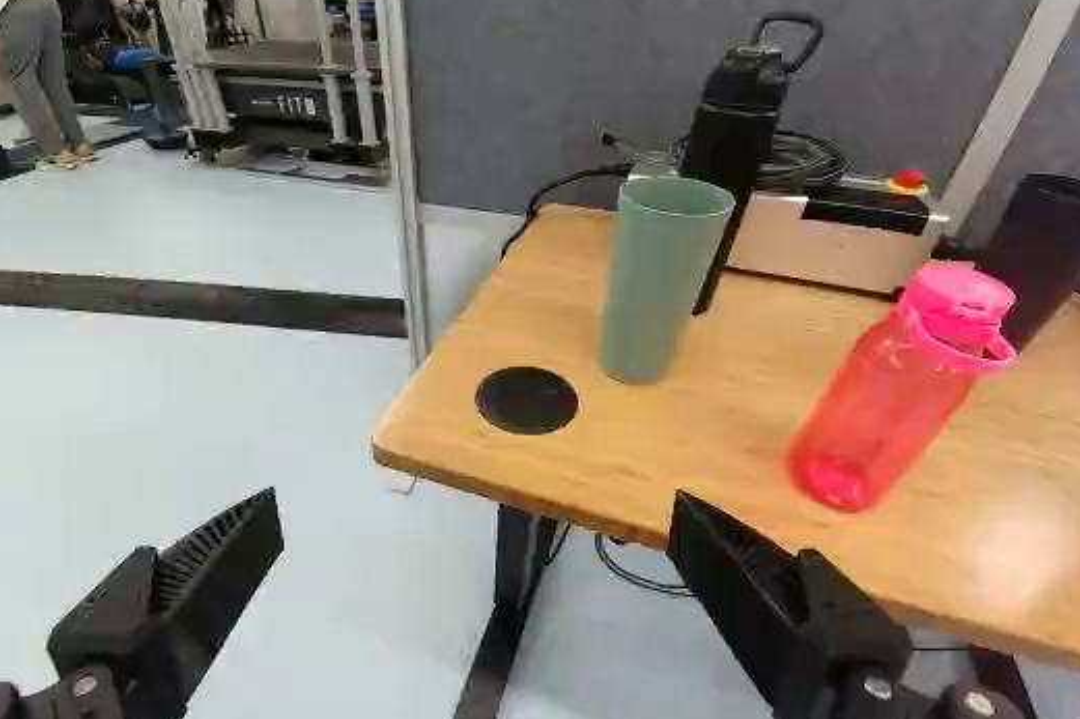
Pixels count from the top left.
Is `depth(the round black disc) - depth(the pink bottle seen at (911, 369))` negative or positive? Format: JSON

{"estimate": "positive"}

Suppose the round black disc gets carried past the pink bottle seen at (911, 369) to its far side. Would it go right or left across the image? Format: JSON

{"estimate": "right"}

Relative to the round black disc, does the pink bottle seen at (911, 369) belong to the foreground or the background of the shot? Format: JSON

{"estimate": "the foreground"}

If a cursor moved straight across the picture from right to left, would it pass the green cup seen at (672, 218) before the black cup seen at (1027, 243)? Format: JSON

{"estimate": "no"}

For someone standing across from the camera and looking straight back at it, is the pink bottle seen at (911, 369) to the left or right of the green cup seen at (672, 218)? Format: JSON

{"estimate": "left"}

To push the round black disc toward the black cup seen at (1027, 243), which side of the round black disc does my hand go on, right or left, from the camera's view? Format: JSON

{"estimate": "left"}

